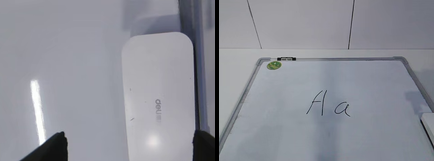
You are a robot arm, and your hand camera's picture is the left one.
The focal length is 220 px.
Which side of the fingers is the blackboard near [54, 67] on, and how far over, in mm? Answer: I need to move sideways to line up with the blackboard near [54, 67], and the move is 79 mm left.
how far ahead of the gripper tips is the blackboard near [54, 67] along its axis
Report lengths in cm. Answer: The along-axis distance from the fingertips to the blackboard near [54, 67] works out to 13.7 cm.
